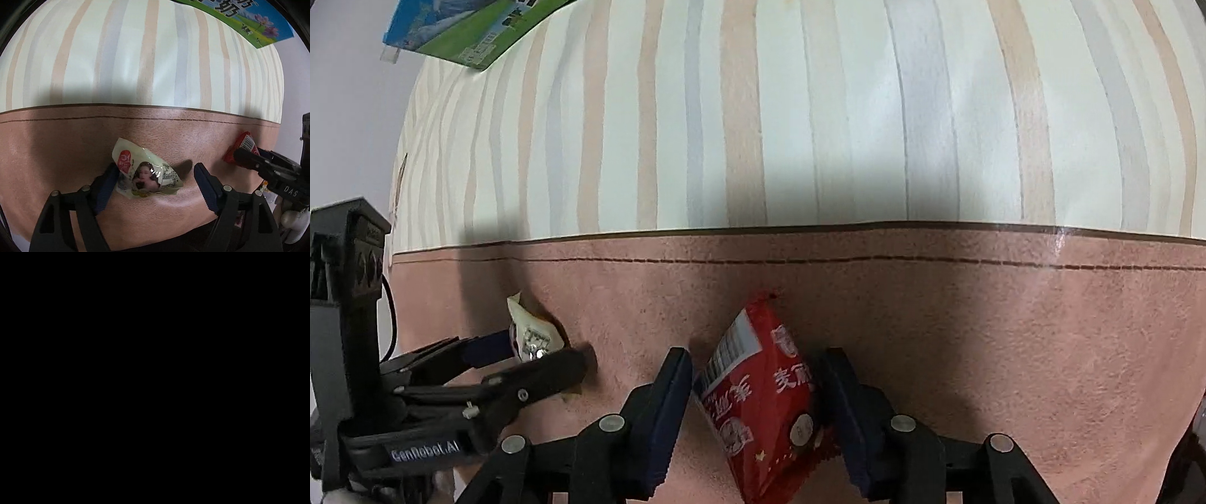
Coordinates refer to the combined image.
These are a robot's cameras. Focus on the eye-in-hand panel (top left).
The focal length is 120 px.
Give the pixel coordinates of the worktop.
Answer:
[58, 155]

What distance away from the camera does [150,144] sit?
0.071 meters

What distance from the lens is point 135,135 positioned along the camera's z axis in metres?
0.068

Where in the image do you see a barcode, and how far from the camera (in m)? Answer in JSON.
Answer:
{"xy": [243, 144], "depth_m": 0.089}

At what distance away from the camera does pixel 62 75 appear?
0.047 m

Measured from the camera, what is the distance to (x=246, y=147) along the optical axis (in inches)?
3.47

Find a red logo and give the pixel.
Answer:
(124, 161)

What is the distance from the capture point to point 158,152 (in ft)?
0.240
